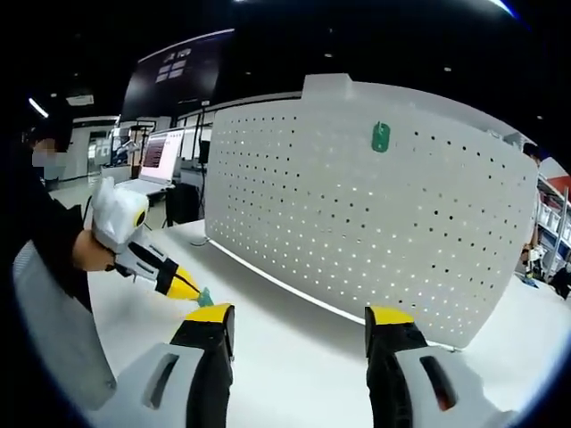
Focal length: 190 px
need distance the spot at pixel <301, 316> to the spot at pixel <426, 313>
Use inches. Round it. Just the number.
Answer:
9
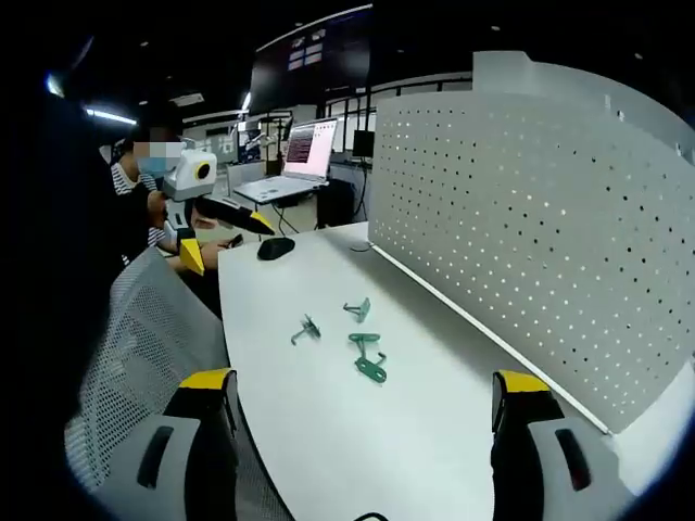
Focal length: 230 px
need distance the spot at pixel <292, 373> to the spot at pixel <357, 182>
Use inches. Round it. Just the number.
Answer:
100
